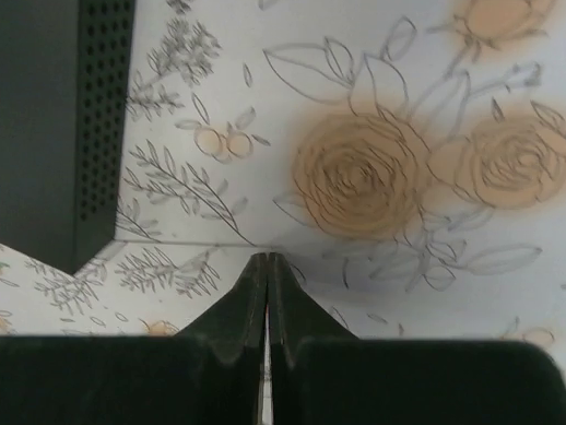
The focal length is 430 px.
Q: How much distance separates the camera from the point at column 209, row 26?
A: It's about 4.7 inches away.
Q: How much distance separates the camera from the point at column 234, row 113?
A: It's about 5.1 inches away.
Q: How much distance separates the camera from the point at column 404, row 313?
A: It's about 5.8 inches away.
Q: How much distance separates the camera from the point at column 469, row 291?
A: It's about 5.4 inches away.
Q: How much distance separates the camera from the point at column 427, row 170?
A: It's about 4.8 inches away.
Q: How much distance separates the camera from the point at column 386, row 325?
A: It's about 6.0 inches away.
